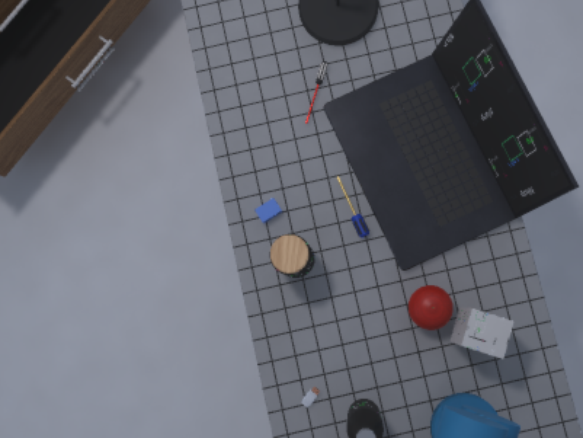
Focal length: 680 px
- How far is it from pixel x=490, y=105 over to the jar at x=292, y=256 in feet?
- 1.4 feet.
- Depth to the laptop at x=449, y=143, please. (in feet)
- 4.2 feet.
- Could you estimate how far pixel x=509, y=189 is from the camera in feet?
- 4.0 feet.
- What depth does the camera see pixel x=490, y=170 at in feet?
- 4.1 feet.
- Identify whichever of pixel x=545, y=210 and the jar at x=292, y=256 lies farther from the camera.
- Pixel x=545, y=210.
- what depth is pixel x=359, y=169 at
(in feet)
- 4.2 feet.
